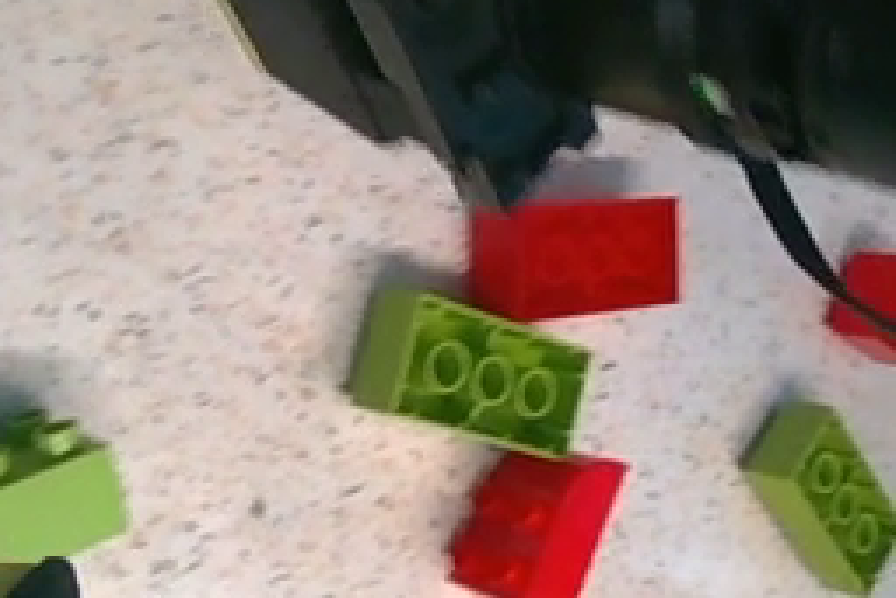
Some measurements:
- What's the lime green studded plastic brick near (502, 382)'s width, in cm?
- Approximately 3 centimetres.
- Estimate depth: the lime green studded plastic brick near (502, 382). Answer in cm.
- Approximately 36 centimetres.
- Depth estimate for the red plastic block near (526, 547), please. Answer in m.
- Approximately 0.36 metres.
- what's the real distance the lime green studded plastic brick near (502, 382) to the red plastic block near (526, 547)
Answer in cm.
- Approximately 4 centimetres.
